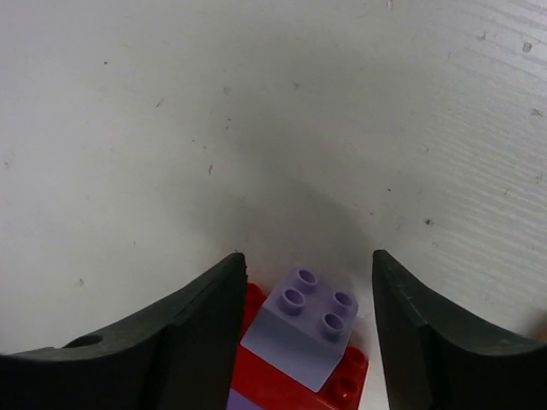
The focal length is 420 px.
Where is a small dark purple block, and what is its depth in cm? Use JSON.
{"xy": [298, 332], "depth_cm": 13.8}
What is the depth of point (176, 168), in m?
0.166
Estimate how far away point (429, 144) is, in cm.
13.9
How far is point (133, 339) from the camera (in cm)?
7.4
